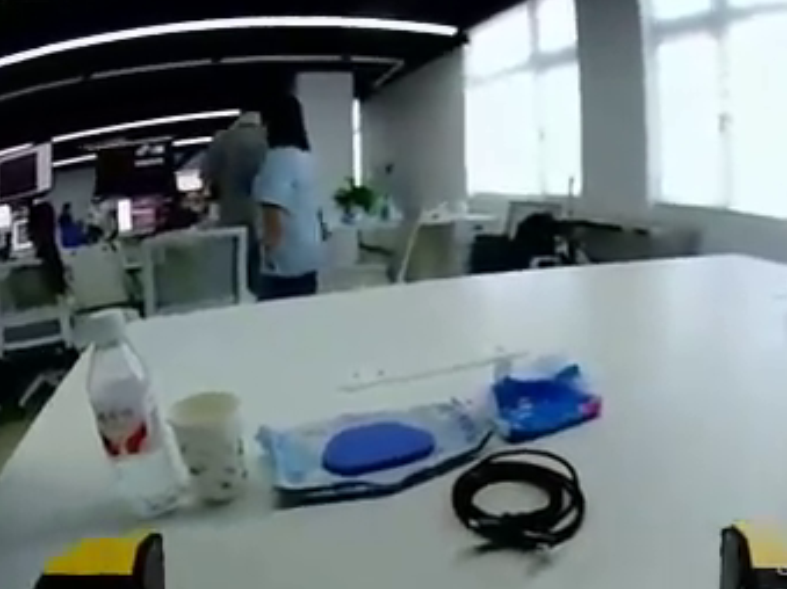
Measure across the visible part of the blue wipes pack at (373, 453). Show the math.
Physical size ≈ 20.4 cm
Edges: (272, 467), (488, 438)
Size in pixels = √((488 − 272)² + (467 − 438)²) = 218 px
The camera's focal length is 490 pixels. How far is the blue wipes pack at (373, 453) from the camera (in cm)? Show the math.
Depth = focal length × physical size / size in pixels = 490 × 20.4 / 218 = 45.9 cm
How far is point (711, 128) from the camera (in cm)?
237.3
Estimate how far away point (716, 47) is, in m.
2.163
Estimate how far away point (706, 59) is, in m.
2.246
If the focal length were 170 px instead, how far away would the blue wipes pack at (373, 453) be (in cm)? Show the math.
Depth = focal length × physical size / size in pixels = 170 × 20.4 / 218 = 15.9 cm
